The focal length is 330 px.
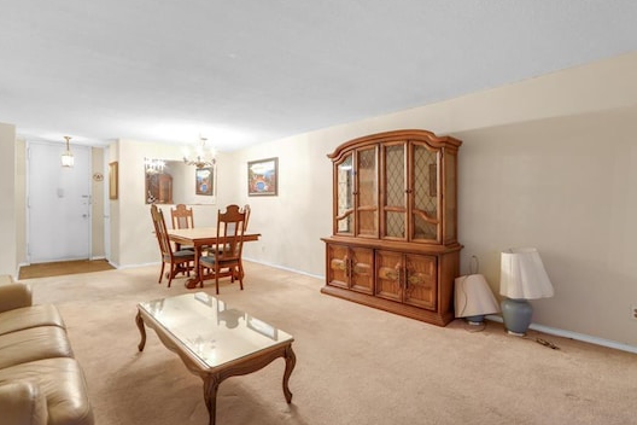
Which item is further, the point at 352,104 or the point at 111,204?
the point at 111,204

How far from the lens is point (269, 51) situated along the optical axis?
2.42 m

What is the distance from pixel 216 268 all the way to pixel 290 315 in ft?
4.64

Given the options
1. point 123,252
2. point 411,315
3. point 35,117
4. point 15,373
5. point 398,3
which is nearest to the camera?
point 15,373

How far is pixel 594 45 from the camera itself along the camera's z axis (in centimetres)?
225

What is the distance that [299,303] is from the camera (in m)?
3.76

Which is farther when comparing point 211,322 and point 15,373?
point 211,322

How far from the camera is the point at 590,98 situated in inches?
102

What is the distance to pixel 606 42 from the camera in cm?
221

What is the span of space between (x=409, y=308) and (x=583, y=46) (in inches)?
103

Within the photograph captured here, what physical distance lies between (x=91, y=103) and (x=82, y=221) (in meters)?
4.06

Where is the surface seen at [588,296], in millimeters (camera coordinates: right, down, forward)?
(2246, 696, 2636)

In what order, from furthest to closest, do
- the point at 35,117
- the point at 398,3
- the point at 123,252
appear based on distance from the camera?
the point at 123,252, the point at 35,117, the point at 398,3

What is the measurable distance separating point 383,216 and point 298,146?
7.80 feet

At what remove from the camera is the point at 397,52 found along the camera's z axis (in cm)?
242

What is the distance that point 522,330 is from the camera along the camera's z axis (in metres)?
2.78

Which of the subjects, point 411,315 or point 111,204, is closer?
point 411,315

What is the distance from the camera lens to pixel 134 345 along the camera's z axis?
2688 mm

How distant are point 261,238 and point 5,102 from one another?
3.93 m

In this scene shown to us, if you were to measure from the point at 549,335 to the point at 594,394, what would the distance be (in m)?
0.94

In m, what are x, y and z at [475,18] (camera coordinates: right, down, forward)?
(0.97, -1.19, 1.95)

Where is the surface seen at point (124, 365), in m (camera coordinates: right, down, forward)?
(-1.37, 1.08, 2.38)

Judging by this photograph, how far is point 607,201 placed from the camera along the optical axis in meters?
2.54
